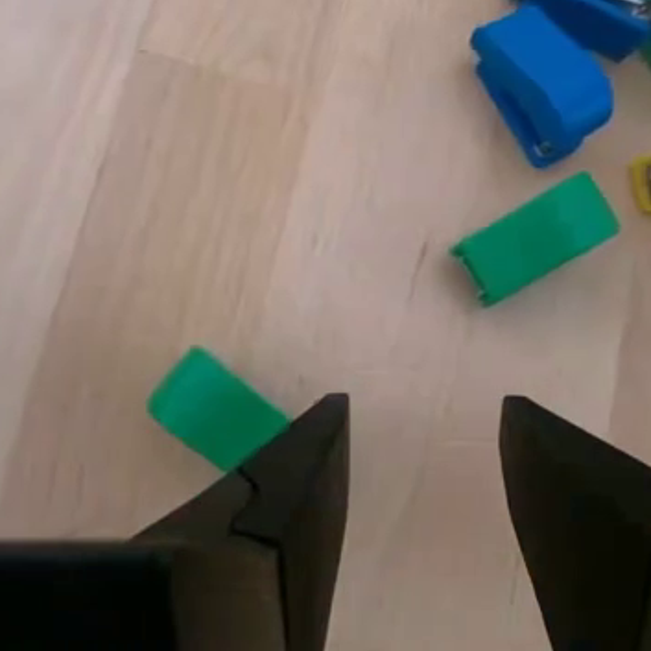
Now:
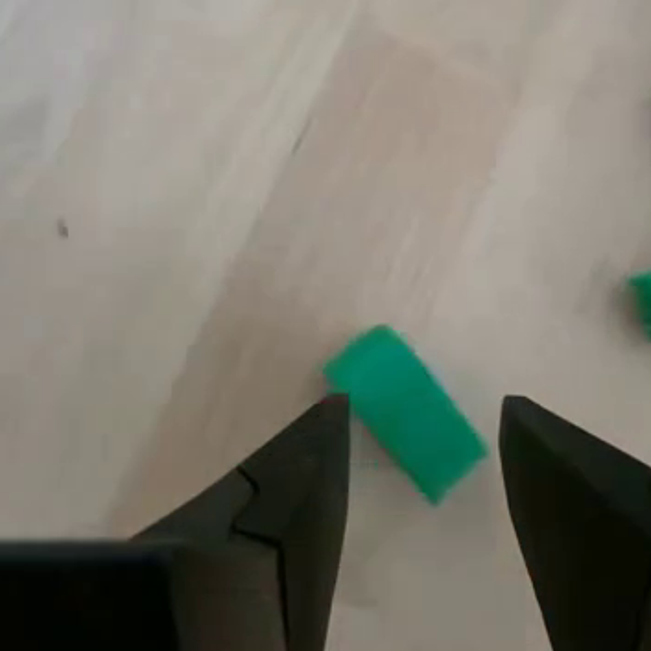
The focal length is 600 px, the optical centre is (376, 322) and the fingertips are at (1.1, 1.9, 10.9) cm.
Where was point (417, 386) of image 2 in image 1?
[235, 399]
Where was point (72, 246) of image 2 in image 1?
out of view
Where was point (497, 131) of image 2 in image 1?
[297, 128]
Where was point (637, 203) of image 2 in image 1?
[452, 172]
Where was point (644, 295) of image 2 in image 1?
[465, 262]
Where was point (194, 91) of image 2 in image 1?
out of view
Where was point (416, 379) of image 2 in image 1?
[231, 393]
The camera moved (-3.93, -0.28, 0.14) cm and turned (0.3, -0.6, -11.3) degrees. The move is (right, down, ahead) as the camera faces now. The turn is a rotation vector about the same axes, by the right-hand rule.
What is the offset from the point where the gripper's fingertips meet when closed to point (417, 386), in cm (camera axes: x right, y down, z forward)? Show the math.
In image 1: (235, 399)
Lens distortion: small
Corrected for the turn = (235, 399) rotated by (-0.3, 0.6, 11.3) degrees = (229, 374)
Shift in x = 229 - 417 = -188 px
Pixels from centre = 229 - 376 = -147 px
Depth = (focal length * move right - pixels from centre * move ahead) / shift = (600 * (-3.93) - (-147) * 0.14) / (-188) = (-2358 - (-20.58)) / (-188) = -2337.42 / (-188) = 12.4 cm
Right of the camera = (x - centre x) * depth / focal length = (417 - 376) * 12.4 / 600 = 0.8 cm
Down from the camera = (y - centre y) * depth / focal length = (386 - 322) * 12.4 / 600 = 1.3 cm
From the fingertips = (right, down, depth) - fingertips = (0.8, 1.3, 12.4) - (1.1, 1.9, 10.9) = (-0.3, -0.6, 1.5) cm
If I closed now, would that point be between the fingertips? no
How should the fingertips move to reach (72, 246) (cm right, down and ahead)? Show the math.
In image 1: out of view, so can't triangulate
Estimated depth: about 13.1 cm
Right of the camera = (x - centre x) * depth / focal length = (72 - 376) * 13.1 / 600 = -6.6 cm
Down from the camera = (y - centre y) * depth / focal length = (246 - 322) * 13.1 / 600 = -1.7 cm
From the fingertips = (right, down, depth) - fingertips = (-6.6, -1.7, 13.1) - (1.1, 1.9, 10.9) = (-7.7, -3.6, 2.2) cm
If I closed now, would that point be between the fingertips? no
